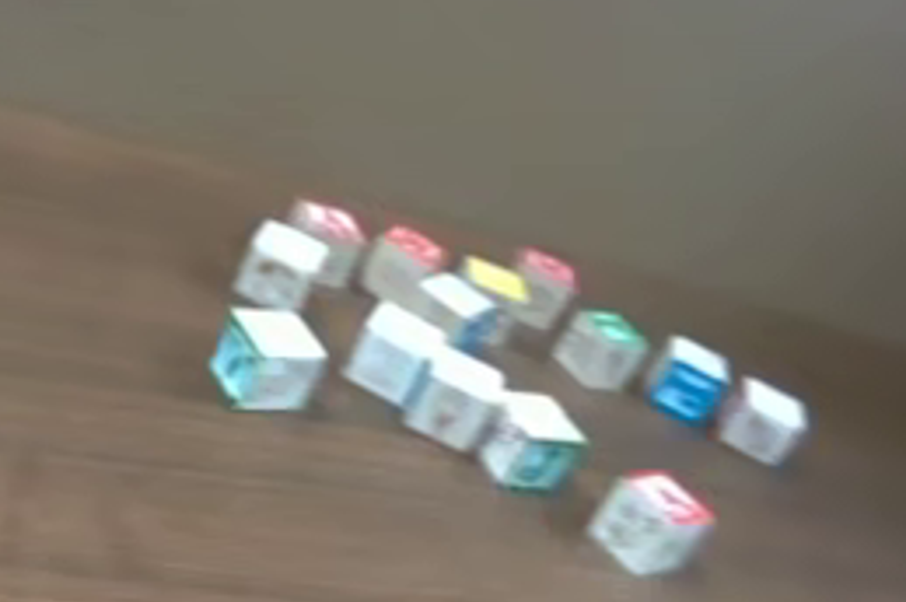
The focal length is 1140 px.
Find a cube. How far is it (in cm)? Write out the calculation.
Location: (648, 526)
Edges: (608, 491), (688, 555)
Size in pixels = √((688 - 608)² + (555 - 491)²) = 102 px
True size ≈ 4.1 cm
Depth = focal length · true size / size in pixels = 1140 · 4.1 / 102 = 45.8 cm
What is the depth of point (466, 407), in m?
0.478
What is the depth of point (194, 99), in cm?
62.3
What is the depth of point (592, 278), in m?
0.721
